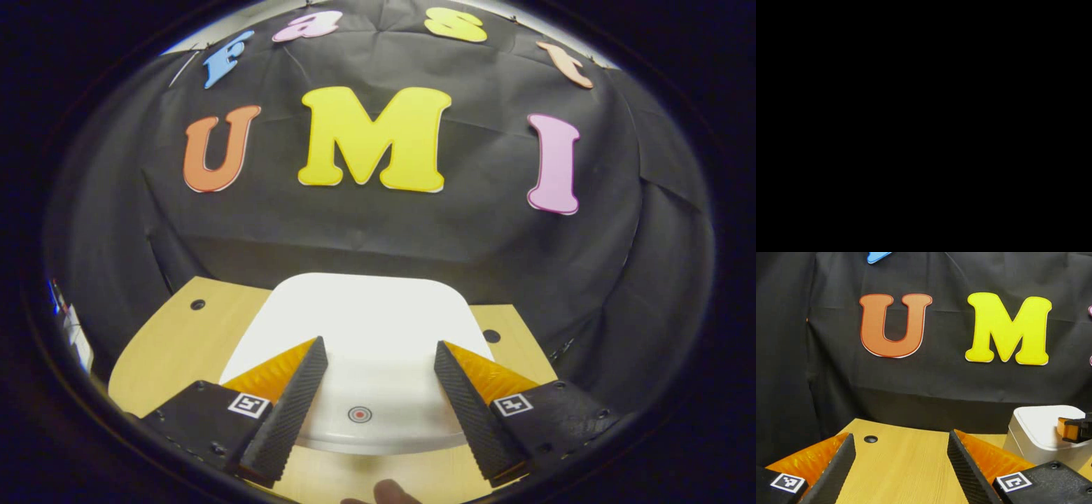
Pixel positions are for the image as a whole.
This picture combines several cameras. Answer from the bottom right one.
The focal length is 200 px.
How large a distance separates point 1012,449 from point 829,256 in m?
1.09

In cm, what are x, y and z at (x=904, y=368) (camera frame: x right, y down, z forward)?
(-7.8, -4.1, 77.2)

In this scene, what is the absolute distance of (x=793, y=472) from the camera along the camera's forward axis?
78mm

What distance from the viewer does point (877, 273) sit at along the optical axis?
0.71 metres

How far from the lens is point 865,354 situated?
780mm

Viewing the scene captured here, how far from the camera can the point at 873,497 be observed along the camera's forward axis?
0.39 metres

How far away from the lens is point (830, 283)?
2.294 ft

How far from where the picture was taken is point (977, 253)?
2.071 feet

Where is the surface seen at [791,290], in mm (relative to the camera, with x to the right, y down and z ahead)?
(-552, -398, 583)

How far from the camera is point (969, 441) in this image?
0.13m

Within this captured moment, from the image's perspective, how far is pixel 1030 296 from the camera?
2.028 ft

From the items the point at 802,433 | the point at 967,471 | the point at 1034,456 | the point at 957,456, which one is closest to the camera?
the point at 967,471

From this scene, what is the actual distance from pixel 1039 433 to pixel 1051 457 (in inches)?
2.46

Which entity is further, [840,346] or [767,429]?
[840,346]

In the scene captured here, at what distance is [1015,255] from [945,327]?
1.611ft

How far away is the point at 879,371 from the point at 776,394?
1.476ft

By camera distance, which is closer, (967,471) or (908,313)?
(967,471)
